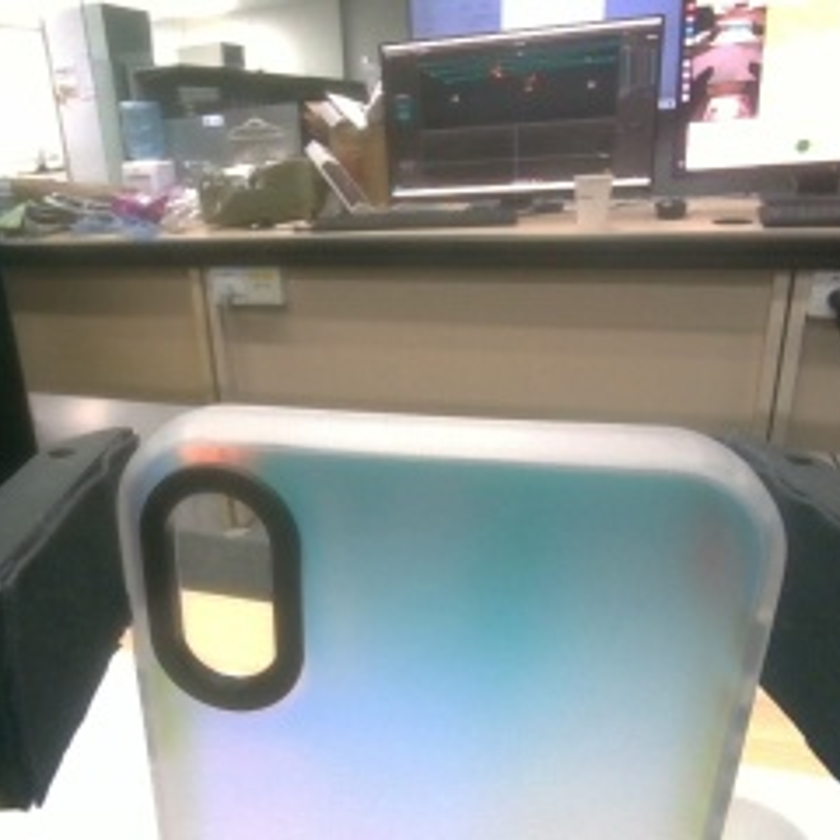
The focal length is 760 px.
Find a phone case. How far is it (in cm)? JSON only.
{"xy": [530, 568], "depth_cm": 7.2}
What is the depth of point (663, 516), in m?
0.070
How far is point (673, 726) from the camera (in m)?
0.077
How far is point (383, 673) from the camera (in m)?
0.076
